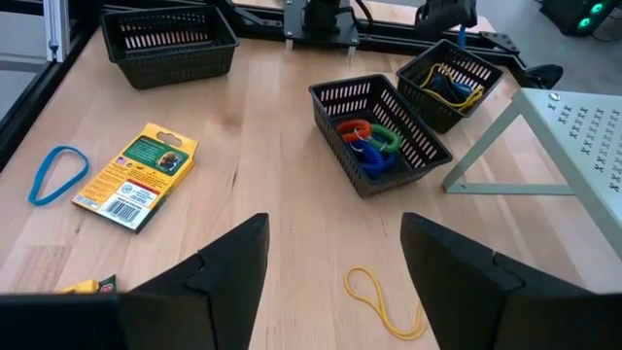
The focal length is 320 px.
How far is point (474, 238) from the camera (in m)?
0.35
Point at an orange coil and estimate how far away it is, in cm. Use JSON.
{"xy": [360, 125], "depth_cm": 39.1}
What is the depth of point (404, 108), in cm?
39.4
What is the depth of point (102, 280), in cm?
27.0
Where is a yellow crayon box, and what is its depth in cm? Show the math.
Pixel: (126, 193)
Edge pixels: (105, 216), (176, 133)
Span in pixels = sqrt((176 - 105)^2 + (216 - 133)^2) = 109 px
True span: about 11.2 cm
Depth = focal length * true span / span in pixels = 320 * 11.2 / 109 = 32.9 cm
